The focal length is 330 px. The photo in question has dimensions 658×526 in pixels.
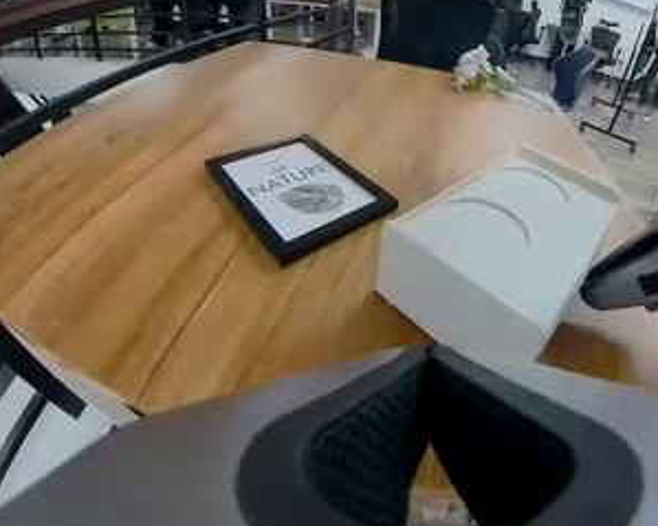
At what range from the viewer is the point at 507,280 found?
213 millimetres

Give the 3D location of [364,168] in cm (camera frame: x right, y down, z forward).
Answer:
(4.6, -13.1, 44.9)

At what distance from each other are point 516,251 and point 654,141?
3.791 metres

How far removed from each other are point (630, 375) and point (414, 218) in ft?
0.798

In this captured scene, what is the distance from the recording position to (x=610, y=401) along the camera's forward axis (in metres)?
0.057

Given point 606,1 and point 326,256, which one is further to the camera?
point 606,1

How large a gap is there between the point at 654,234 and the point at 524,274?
0.466 ft

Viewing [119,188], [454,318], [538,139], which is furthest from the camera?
[538,139]

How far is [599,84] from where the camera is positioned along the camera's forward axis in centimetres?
328.5

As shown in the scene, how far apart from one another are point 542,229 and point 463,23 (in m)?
1.301

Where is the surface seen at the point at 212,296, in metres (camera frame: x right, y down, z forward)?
(-0.103, 0.031, 0.307)

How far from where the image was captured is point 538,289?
0.677 feet

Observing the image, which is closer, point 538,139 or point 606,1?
point 538,139

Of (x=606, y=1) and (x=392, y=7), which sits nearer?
(x=392, y=7)

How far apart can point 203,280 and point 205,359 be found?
7.9 cm

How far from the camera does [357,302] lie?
0.299 meters

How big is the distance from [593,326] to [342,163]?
35.4cm

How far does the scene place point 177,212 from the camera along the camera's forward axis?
0.382 meters

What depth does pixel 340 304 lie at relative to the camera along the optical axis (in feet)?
0.977

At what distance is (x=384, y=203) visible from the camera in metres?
0.374

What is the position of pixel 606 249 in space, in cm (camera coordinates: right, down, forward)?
(34.6, 0.0, 32.8)

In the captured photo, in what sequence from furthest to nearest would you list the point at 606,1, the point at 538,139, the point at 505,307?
the point at 606,1, the point at 538,139, the point at 505,307

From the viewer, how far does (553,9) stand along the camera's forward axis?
3.144 m
